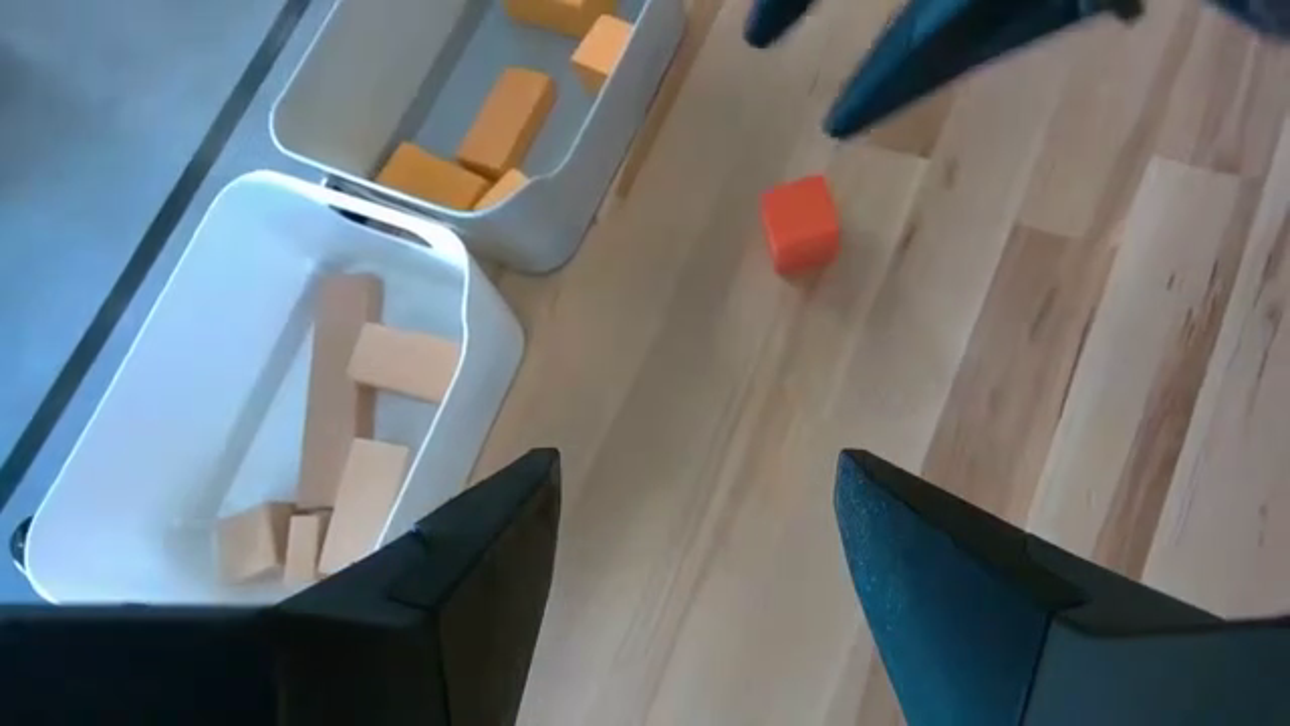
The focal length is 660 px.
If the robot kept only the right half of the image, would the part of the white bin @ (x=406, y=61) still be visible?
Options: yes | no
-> no
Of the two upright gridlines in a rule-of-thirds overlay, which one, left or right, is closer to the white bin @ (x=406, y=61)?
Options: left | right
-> left
